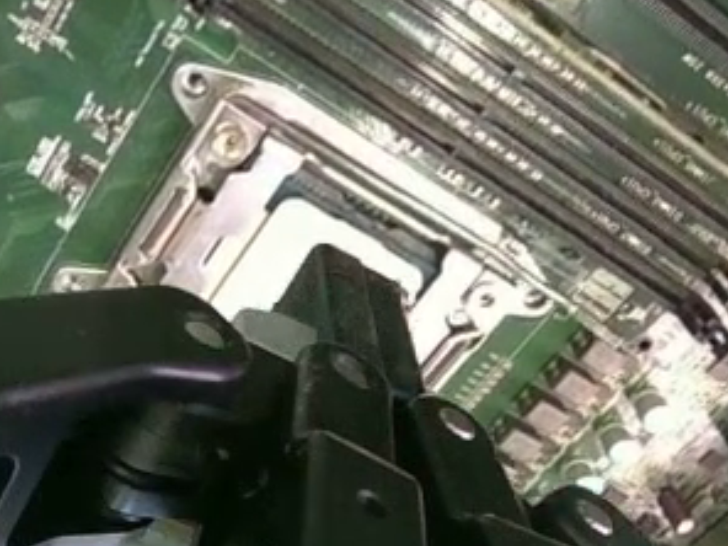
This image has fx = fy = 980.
1. Which lies at the greater depth: point x=375, y=431 or point x=448, y=242?
[A] point x=375, y=431
[B] point x=448, y=242
B
2. Does point x=478, y=163 lie beyond 500 millimeters of the camera?
[A] Yes
[B] No
B
3. Range to point x=43, y=166?
[A] 304 millimeters
[B] 430 millimeters
[C] 214 millimeters
C
4. Give me the range from the camera to point x=625, y=106.
[A] 219 millimeters
[B] 105 millimeters
[C] 457 millimeters
[D] 50 millimeters
A
5. What is the Euclidean distance between point x=195, y=126 and point x=43, y=166?
[A] 8 millimeters
[B] 17 millimeters
[C] 36 millimeters
C
6. Camera distance of point x=195, y=126?
[A] 65 millimeters
[B] 36 millimeters
[C] 117 millimeters
[D] 211 millimeters
D
7. how far away is point x=375, y=431 from point x=448, y=242
[A] 119 millimeters
[B] 63 millimeters
[C] 17 millimeters
[D] 33 millimeters
A
